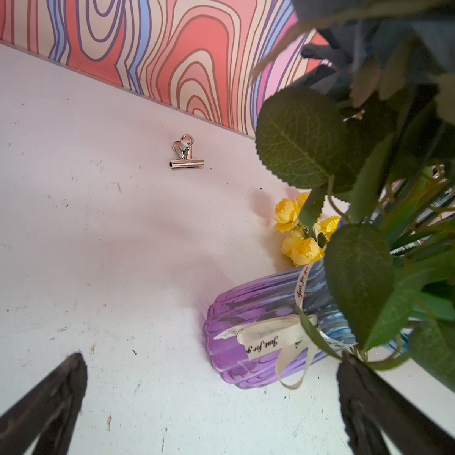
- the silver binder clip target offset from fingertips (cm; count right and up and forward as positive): [-4, 0, 39]
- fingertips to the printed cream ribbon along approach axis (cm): 9
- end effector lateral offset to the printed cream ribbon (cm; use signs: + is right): 5
